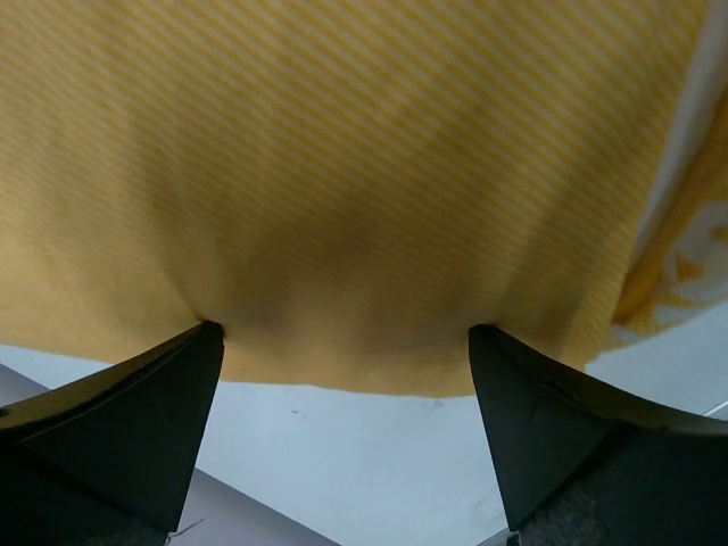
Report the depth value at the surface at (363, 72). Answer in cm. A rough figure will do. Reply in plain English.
Estimated at 10 cm.
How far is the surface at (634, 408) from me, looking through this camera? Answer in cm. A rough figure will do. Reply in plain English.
I'd say 8 cm.
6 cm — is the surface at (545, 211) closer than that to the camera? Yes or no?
No
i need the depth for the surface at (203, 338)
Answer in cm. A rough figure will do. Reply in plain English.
It's roughly 13 cm from the lens.
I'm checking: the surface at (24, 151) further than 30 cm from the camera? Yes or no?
No
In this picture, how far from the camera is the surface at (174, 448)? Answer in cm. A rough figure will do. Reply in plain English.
The camera is 11 cm from the surface at (174, 448).
